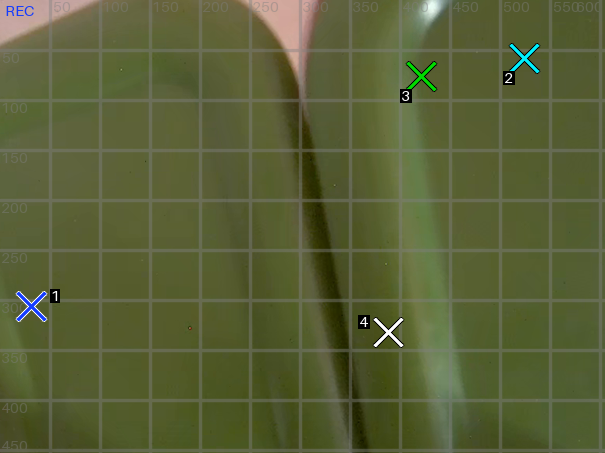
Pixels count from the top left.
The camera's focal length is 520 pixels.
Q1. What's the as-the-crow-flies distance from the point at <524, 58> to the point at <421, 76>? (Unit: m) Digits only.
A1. 0.012

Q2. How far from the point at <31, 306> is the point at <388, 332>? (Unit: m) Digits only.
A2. 0.059

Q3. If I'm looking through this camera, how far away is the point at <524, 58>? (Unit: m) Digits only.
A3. 0.080

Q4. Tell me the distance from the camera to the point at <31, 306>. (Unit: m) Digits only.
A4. 0.083

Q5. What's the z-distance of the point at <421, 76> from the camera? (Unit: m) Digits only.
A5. 0.078

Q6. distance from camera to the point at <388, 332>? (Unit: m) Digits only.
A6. 0.078

